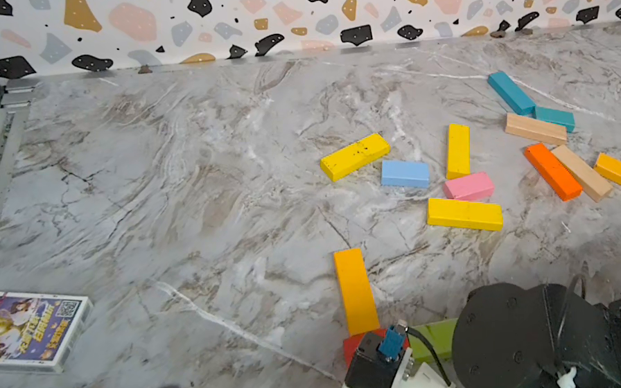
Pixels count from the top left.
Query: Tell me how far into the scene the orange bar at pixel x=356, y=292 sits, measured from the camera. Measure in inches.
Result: 19.2 in
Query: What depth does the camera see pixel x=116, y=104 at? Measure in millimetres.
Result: 699 mm
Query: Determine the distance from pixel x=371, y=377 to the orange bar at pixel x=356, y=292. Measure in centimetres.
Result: 17.3 cm
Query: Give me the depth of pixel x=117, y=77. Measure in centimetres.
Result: 73.4 cm
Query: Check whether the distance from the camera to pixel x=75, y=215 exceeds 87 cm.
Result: Nope
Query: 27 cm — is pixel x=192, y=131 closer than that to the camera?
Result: Nope
